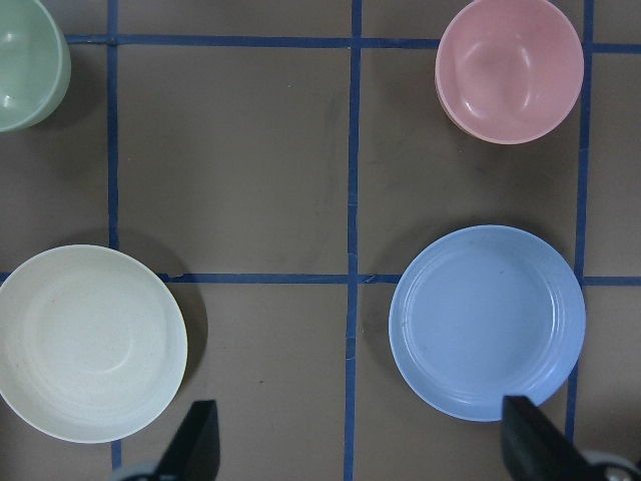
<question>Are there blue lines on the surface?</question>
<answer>Yes, blue lines form a grid on the surface.</answer>
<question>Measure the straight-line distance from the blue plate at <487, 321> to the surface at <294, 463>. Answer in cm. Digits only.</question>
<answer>25.2</answer>
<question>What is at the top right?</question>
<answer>It is a pink bowl.</answer>
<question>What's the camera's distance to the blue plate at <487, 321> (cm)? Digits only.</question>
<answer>48.4</answer>
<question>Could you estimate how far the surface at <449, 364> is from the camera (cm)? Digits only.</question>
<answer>48.5</answer>
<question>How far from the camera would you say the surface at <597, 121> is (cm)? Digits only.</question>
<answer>47.6</answer>
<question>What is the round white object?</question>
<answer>It is a shallow dish, like a plate.</answer>
